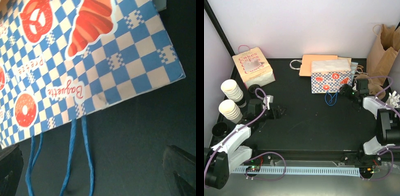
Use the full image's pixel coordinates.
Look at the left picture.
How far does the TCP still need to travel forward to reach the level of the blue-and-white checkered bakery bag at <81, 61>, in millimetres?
About 72 millimetres, forward only.

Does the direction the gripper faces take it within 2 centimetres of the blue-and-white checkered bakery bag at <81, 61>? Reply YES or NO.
NO

